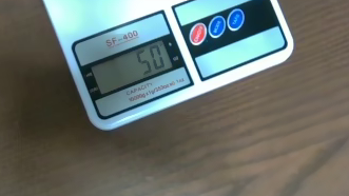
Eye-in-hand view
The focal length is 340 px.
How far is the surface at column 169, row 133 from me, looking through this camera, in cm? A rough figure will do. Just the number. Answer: 24
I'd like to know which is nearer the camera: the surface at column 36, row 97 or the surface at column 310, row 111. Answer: surface at column 36, row 97
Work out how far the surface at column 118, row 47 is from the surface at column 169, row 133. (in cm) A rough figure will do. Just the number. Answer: 7
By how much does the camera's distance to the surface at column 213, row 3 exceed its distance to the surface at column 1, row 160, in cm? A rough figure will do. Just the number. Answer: 4
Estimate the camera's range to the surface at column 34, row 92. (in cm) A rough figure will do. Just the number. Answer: 22
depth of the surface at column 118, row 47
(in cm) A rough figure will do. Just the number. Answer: 23
